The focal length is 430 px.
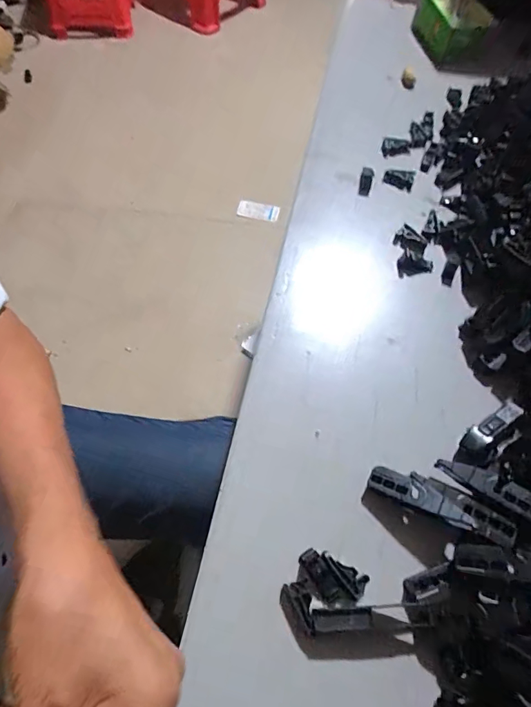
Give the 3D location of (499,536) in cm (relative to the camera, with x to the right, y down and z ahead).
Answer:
(13.8, 10.8, 25.4)

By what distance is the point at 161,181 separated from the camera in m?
1.53

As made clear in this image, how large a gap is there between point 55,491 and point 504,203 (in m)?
0.42

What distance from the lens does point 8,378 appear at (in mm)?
270

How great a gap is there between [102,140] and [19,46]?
1.322ft

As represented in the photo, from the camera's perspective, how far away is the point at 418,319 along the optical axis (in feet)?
1.22

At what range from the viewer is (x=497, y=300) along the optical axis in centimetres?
34.0

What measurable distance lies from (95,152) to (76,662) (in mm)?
1726

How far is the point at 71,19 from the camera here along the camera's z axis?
1.61 metres

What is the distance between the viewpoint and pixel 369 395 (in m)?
0.37

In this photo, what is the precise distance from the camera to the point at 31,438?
249 mm

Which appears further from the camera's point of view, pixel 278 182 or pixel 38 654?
pixel 278 182

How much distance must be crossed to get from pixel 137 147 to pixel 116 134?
0.11m

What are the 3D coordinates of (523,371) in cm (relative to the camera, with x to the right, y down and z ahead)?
(18.8, 1.3, 31.3)

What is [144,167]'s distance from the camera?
5.071ft

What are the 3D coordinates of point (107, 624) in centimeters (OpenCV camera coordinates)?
(-7.0, 12.0, 19.1)

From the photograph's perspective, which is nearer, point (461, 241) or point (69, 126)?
point (461, 241)

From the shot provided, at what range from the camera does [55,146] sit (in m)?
1.55

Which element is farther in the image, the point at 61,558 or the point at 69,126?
the point at 69,126

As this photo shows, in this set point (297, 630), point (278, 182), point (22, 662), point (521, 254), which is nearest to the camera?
point (22, 662)

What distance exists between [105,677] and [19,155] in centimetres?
179.3

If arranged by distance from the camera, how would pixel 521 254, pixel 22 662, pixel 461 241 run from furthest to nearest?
pixel 461 241, pixel 521 254, pixel 22 662

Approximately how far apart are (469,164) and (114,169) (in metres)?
1.45
